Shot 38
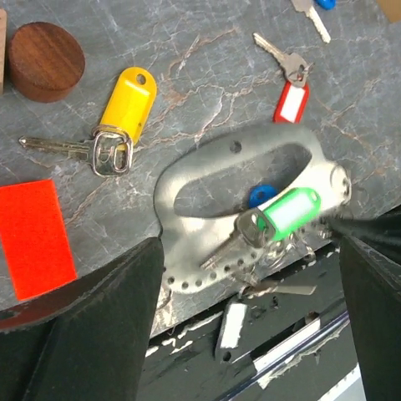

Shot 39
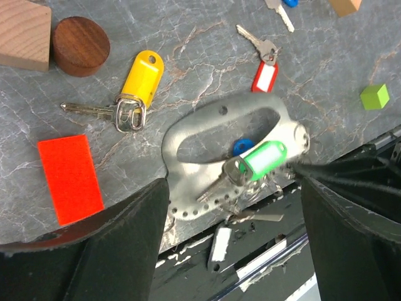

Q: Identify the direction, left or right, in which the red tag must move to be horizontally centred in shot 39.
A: left
